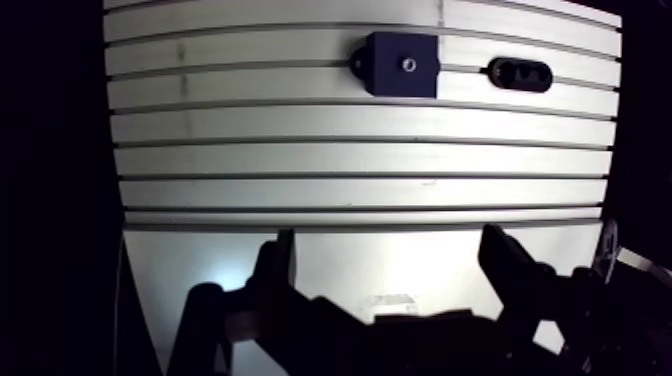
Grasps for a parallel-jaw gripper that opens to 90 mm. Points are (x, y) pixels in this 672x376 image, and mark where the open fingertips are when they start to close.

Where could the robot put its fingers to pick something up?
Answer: [[392, 28], [410, 101]]

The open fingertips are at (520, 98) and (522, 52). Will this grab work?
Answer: Yes

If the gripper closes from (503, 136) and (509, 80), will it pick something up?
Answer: No

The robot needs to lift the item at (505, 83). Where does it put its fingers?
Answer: [[520, 97], [521, 52]]

